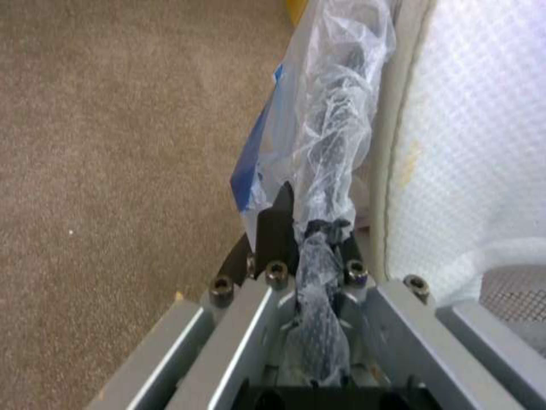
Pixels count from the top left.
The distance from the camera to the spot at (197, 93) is 0.506 m.
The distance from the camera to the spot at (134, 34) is 0.491 m.
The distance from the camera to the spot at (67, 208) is 0.352 m.
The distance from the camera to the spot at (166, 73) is 0.491 m.
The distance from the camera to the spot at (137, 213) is 0.387 m.
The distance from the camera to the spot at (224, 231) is 0.435 m.
